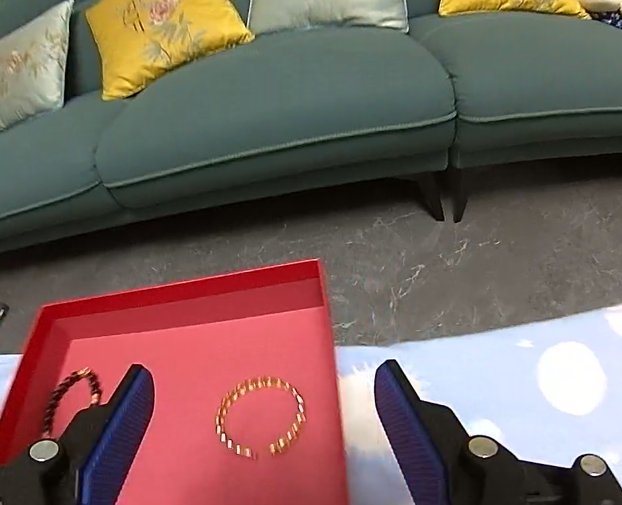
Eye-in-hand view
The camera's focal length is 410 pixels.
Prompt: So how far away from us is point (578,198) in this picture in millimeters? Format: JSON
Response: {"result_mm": 890}

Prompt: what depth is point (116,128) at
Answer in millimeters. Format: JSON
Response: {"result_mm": 756}

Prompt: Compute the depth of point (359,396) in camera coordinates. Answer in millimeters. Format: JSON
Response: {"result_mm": 248}

